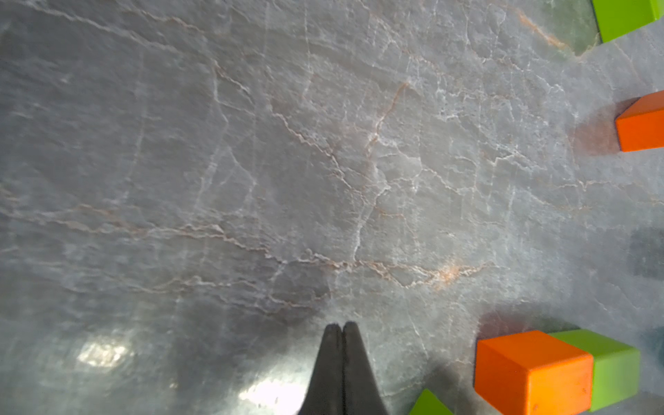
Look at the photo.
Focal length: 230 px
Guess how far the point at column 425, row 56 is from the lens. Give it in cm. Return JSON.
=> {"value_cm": 12.7}
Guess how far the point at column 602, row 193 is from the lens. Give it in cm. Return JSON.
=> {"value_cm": 19.5}
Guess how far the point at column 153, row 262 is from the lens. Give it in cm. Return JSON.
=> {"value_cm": 8.5}
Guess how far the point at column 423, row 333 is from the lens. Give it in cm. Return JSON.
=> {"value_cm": 12.8}
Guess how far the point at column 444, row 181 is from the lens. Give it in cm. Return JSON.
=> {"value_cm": 13.3}
